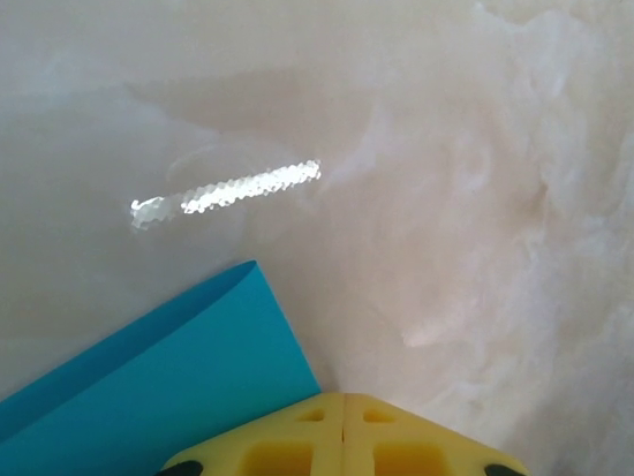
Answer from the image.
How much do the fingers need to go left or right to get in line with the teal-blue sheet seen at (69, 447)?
Approximately 3.9 cm to the left.

